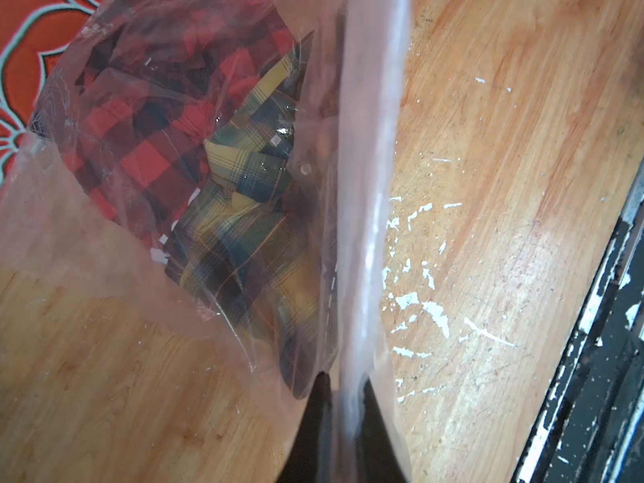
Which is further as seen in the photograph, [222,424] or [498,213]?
[222,424]

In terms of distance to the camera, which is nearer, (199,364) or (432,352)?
(432,352)

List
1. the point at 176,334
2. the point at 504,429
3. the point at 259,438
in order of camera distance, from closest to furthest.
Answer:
the point at 504,429 → the point at 259,438 → the point at 176,334

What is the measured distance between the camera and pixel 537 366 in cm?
24.4

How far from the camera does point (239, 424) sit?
0.977 ft

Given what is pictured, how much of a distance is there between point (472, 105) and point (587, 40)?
145 millimetres

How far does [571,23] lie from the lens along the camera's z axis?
287 millimetres

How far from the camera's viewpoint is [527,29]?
29.7 centimetres

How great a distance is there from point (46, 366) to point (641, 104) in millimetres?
736

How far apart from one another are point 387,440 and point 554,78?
39.3 centimetres

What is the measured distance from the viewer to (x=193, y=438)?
1.005 ft

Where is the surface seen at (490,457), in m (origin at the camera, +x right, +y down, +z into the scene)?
(0.155, 0.186, 0.243)

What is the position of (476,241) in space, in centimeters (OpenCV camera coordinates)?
(16.3, 0.0, 27.4)

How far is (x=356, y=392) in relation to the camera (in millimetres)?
81

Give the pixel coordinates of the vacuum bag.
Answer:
(369, 167)

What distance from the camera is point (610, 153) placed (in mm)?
258

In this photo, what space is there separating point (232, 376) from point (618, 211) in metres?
0.43

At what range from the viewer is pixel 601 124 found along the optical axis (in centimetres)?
26.4
